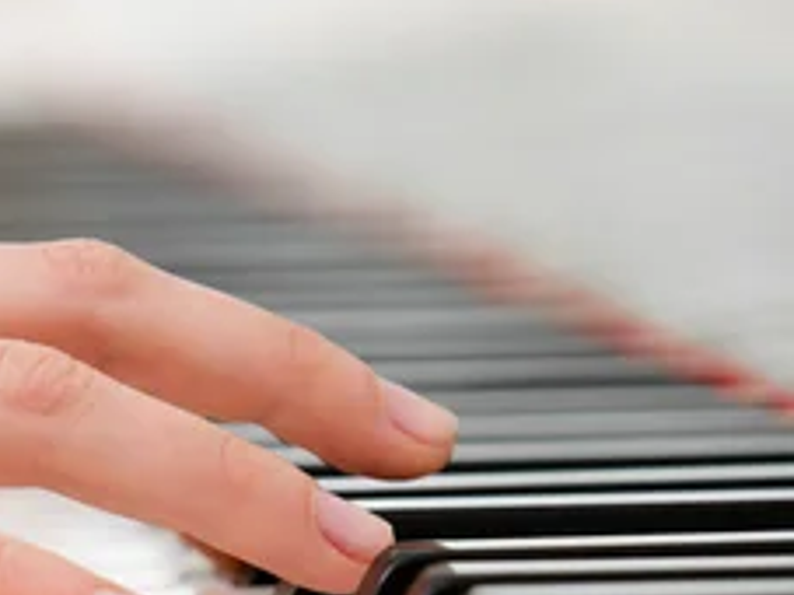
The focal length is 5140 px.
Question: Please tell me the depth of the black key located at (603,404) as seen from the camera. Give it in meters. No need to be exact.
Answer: 0.73 m from the camera.

